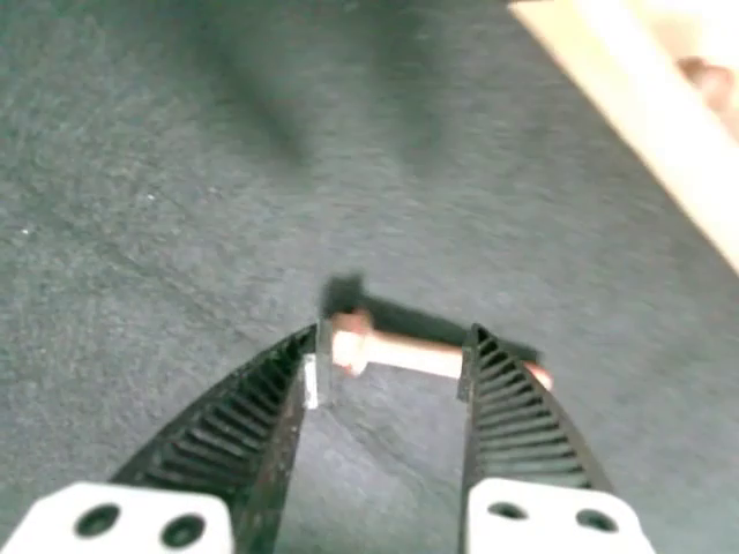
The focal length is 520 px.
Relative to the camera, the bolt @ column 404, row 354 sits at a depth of 165 mm.
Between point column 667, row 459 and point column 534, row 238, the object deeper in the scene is point column 667, row 459.
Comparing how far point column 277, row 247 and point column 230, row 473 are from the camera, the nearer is point column 230, row 473.
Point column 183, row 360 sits 163 mm from the camera.
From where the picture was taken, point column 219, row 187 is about 142 mm away.
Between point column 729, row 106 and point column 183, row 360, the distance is 174 mm.
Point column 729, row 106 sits 145 mm from the camera.
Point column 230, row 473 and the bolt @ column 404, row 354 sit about 89 mm from each other.
